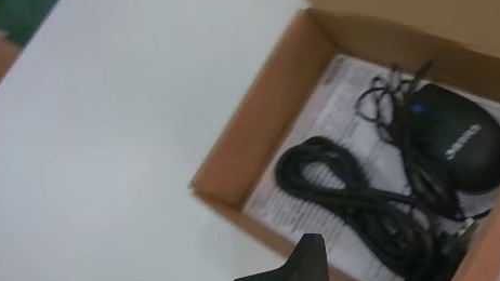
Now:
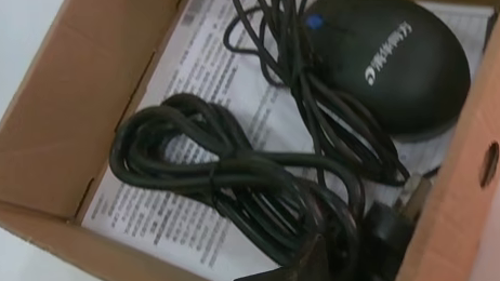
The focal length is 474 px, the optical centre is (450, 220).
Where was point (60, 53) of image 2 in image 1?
[252, 103]
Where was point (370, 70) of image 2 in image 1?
[451, 151]
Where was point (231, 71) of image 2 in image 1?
[354, 124]
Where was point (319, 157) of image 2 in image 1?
[412, 199]
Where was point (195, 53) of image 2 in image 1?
[329, 107]
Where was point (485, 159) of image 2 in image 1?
out of view
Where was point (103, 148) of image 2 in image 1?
[262, 162]
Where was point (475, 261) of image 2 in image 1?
[498, 276]
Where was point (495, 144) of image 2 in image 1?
out of view
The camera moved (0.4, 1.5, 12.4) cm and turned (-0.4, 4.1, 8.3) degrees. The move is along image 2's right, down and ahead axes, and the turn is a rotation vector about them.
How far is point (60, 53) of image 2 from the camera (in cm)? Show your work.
Same point in image 1: (252, 103)
Lens distortion: too large to triangulate
Depth by eye ≈ 24.1 cm
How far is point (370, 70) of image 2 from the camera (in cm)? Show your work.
Same point in image 1: (451, 151)
Lens distortion: small
With the camera's turn undone = (451, 151) rotated by (0.4, -4.1, -8.3) degrees = (407, 150)
Shift in y = 150 − 70 = 80 px
Pixels from centre = 150 − 220 = -70 px
Depth = (focal length × move down − pixels from centre × move ahead) ÷ shift = (474 × 1.5 − (-70) × 12.4) ÷ 80 = (711 − (-868)) ÷ 80 = 1579 ÷ 80 = 19.7 cm
